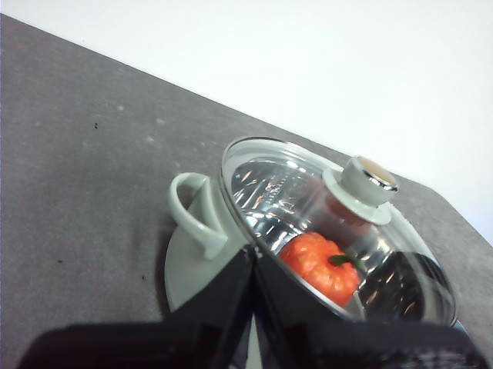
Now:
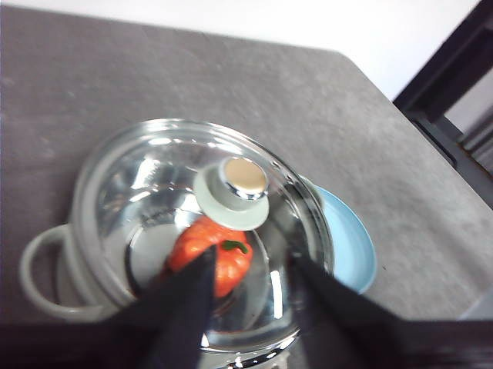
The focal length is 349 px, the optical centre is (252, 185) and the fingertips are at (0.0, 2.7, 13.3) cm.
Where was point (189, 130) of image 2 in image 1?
[312, 161]
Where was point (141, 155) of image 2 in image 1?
[271, 168]
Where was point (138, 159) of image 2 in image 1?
[267, 170]
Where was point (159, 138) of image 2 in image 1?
[288, 159]
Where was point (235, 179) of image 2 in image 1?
[368, 170]
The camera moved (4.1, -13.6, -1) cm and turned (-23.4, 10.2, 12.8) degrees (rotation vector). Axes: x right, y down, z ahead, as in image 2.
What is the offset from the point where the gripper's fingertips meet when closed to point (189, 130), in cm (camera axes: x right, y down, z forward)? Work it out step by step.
Match in image 1: (312, 161)
Lens distortion: small
With the camera's turn undone = (312, 161) rotated by (23.4, -10.2, -12.8) degrees = (228, -1)
Disparity in y = -1 - 130 = -131 px
Pixels from centre = -1 - 185 = -186 px
Depth = (focal length * move down - pixels from centre * move ahead) / disparity = (349 * (-13.6) - (-186) * (-1)) / (-131) = (-4746.4 - 186) / (-131) = -4932.4 / (-131) = 37.7 cm
Right of the camera = (x - centre x) * depth / focal length = (189 - 252) * 37.7 / 349 = -6.8 cm
Down from the camera = (y - centre y) * depth / focal length = (130 - 185) * 37.7 / 349 = -5.9 cm
Offset = (right, down, depth) - fingertips = (-6.8, -5.9, 37.7) - (0.0, 2.7, 13.3) = (-6.8, -8.6, 24.4) cm
Between the fingers? no
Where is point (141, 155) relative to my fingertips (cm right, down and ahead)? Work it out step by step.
Match in image 1: (271, 168)
Lens distortion: small
With the camera's turn undone = (271, 168) rotated by (23.4, -10.2, -12.8) degrees = (185, 17)
Disparity in y = 17 - 155 = -138 px
Pixels from centre = 17 - 185 = -168 px
Depth = (focal length * move down - pixels from centre * move ahead) / disparity = (349 * (-13.6) - (-168) * (-1)) / (-138) = (-4746.4 - 168) / (-138) = -4914.4 / (-138) = 35.6 cm
Right of the camera = (x - centre x) * depth / focal length = (141 - 252) * 35.6 / 349 = -11.3 cm
Down from the camera = (y - centre y) * depth / focal length = (155 - 185) * 35.6 / 349 = -3.1 cm
Offset = (right, down, depth) - fingertips = (-11.3, -3.1, 35.6) - (0.0, 2.7, 13.3) = (-11.3, -5.8, 22.3) cm
Between the fingers? no
